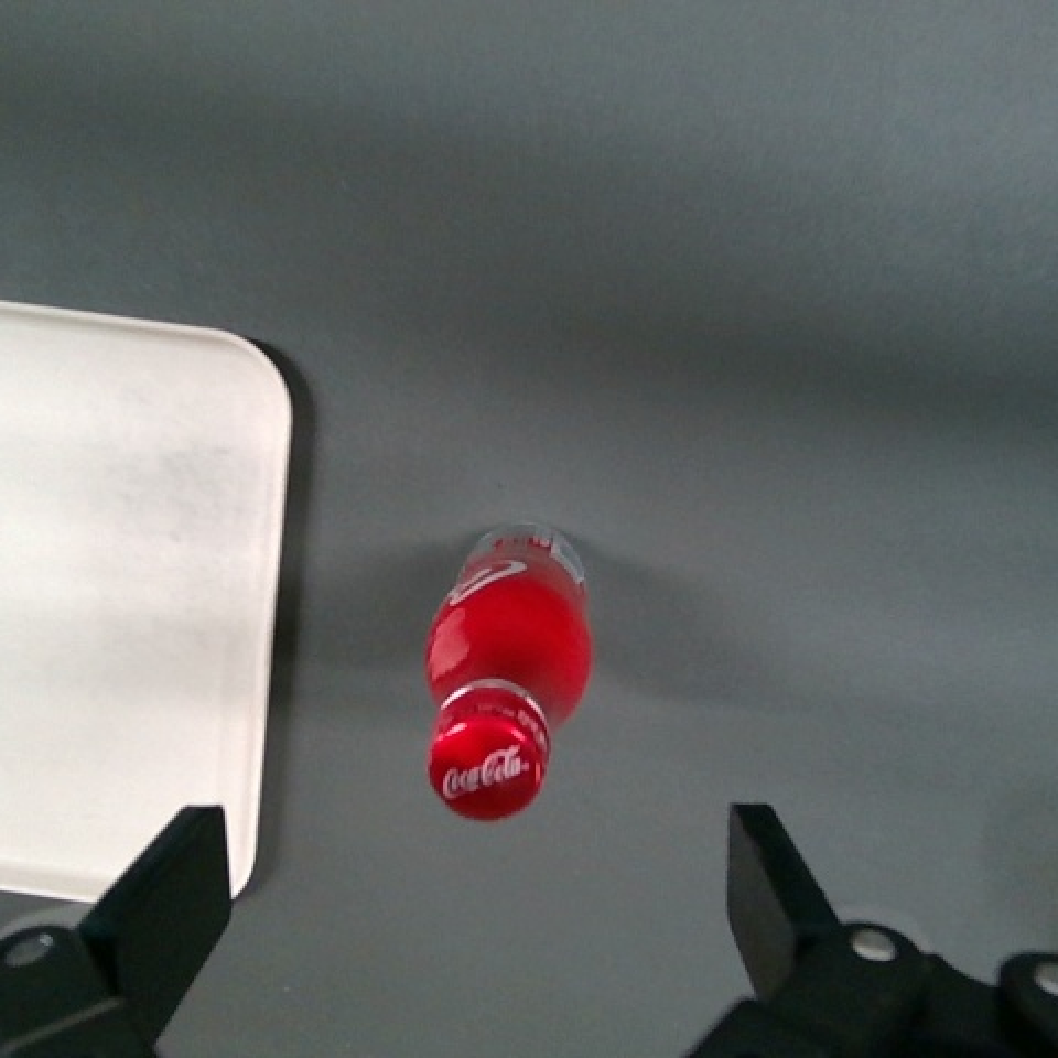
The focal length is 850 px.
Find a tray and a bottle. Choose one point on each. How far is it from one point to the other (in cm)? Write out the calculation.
Tray: at (49, 486), depth ≈ 36.8 cm
Bottle: at (508, 638), depth ≈ 23.6 cm
Offset across the image ≈ 20.8 cm
Depth offset = 36.8 - 23.6 = 13.2 cm
Total distance = √(offset across the image² + depth offset²) = √(20.8² + 13.2²) = 24.6 cm
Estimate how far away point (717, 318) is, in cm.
35.2
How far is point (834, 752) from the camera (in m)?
0.382
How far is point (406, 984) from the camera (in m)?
0.405
